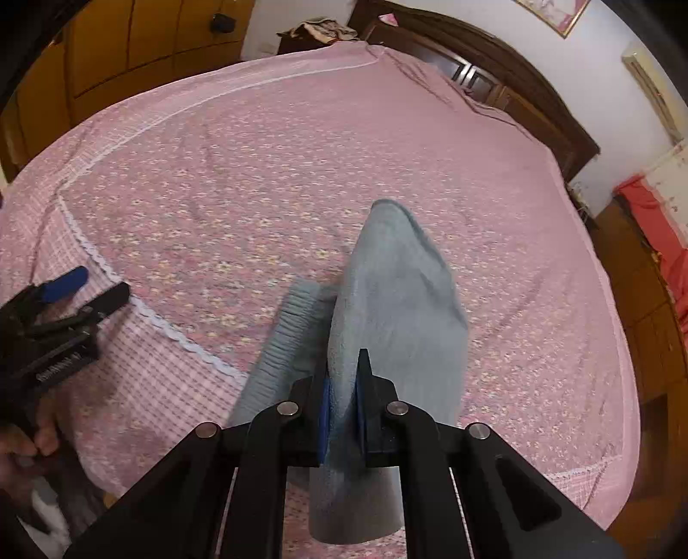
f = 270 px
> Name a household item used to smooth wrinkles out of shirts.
A clothes iron
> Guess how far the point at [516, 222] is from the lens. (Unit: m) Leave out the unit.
0.463
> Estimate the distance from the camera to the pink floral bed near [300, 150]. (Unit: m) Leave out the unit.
0.355
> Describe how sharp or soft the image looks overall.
The image looks somewhat soft, with fine details slightly smeared.
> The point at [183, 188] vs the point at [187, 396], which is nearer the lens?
point at [187, 396]
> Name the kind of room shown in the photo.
A bedroom
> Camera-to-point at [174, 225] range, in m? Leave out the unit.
0.231
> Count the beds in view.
One bed
